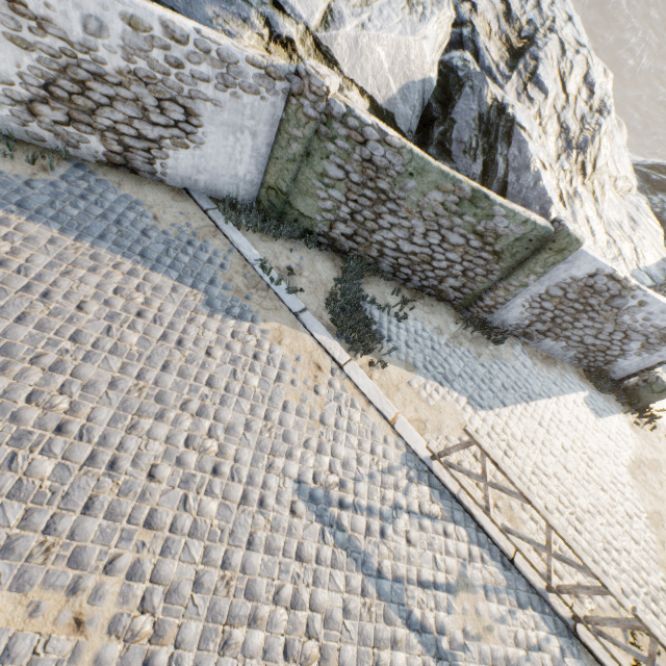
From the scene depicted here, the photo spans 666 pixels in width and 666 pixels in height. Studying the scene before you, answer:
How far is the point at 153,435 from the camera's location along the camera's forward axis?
4.62 metres

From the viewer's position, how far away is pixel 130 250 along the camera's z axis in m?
6.08

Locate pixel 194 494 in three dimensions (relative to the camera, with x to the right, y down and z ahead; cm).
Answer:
(-186, 216, 445)

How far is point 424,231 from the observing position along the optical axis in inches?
310

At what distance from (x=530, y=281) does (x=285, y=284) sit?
608cm

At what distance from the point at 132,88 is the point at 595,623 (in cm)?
1205

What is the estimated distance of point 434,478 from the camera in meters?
6.21

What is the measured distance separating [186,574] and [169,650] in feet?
2.17

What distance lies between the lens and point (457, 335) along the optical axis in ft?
29.3

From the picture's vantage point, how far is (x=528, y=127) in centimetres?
913

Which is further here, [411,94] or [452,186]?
[411,94]

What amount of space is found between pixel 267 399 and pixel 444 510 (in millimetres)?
3719

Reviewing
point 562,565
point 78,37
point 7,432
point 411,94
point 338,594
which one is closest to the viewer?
point 7,432

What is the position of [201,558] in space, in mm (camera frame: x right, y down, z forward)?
(-1631, 2791, 4125)

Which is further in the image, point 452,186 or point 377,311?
point 377,311

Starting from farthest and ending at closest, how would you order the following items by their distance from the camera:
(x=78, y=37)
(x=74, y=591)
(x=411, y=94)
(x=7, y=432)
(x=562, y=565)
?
1. (x=411, y=94)
2. (x=562, y=565)
3. (x=78, y=37)
4. (x=7, y=432)
5. (x=74, y=591)

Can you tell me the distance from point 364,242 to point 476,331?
13.1ft

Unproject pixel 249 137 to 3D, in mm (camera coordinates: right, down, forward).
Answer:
(-1701, -3962, 6762)

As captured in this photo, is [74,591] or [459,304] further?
[459,304]

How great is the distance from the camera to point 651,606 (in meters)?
6.75

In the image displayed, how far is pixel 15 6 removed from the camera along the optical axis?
4.92 m

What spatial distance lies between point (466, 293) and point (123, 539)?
8.76 m

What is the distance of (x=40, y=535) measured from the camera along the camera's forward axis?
12.0ft
